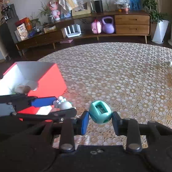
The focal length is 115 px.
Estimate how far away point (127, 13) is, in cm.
137.0
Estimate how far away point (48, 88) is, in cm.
31.1
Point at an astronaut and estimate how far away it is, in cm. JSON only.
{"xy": [62, 103], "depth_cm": 20.7}
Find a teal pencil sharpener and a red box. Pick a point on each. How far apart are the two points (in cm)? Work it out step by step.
Teal pencil sharpener: at (100, 112), depth ≈ 14.1 cm
Red box: at (47, 78), depth ≈ 30.2 cm
Offset in the image plane ≈ 16.1 cm
Depth offset = 30.2 - 14.1 = 16.1 cm
Total distance = √(offset in the image plane² + depth offset²) = √(16.1² + 16.1²) = 22.8 cm
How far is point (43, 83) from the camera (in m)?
0.289
